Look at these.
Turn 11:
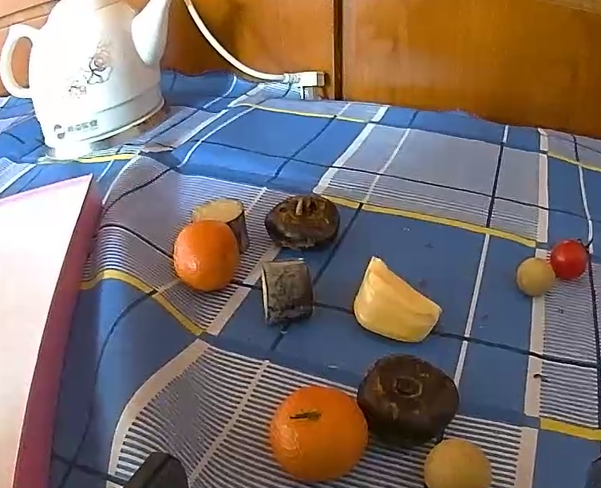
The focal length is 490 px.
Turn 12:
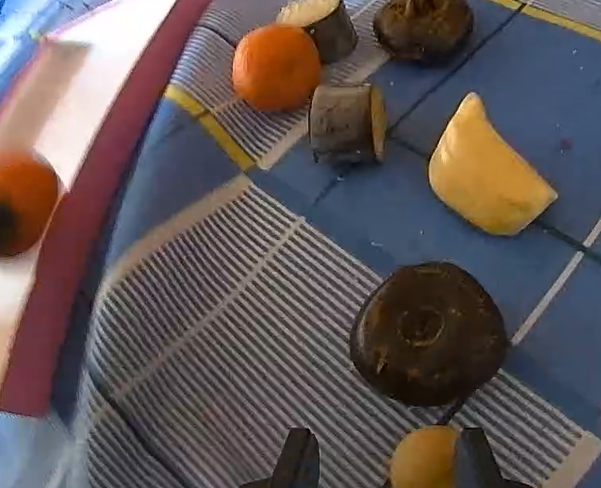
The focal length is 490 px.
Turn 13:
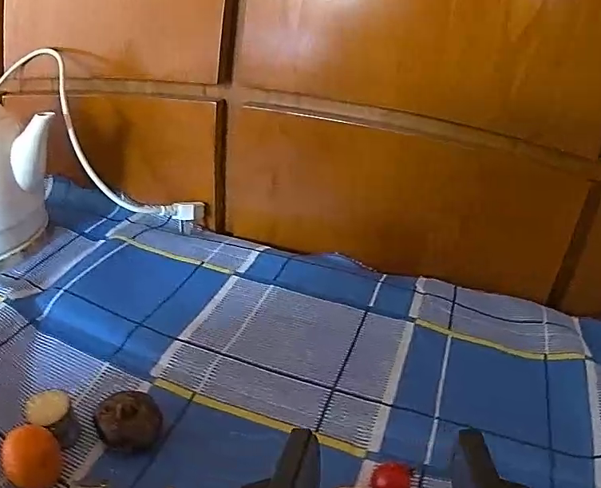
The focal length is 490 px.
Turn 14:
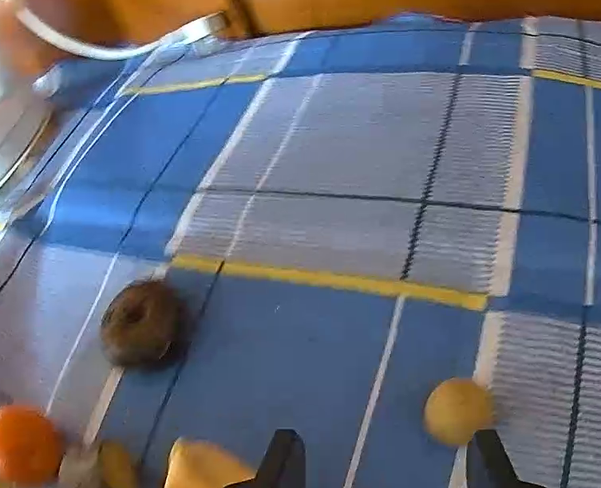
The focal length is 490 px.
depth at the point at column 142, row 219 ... 0.292 m
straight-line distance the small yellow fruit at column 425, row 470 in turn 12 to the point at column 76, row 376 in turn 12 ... 0.166 m
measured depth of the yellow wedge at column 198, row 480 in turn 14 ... 0.158 m
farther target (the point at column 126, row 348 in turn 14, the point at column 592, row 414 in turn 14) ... The point at column 126, row 348 in turn 14
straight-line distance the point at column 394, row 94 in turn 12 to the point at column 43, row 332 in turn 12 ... 0.196 m
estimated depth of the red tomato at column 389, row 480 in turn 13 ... 0.268 m
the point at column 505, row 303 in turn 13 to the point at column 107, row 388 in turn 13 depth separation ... 0.127 m
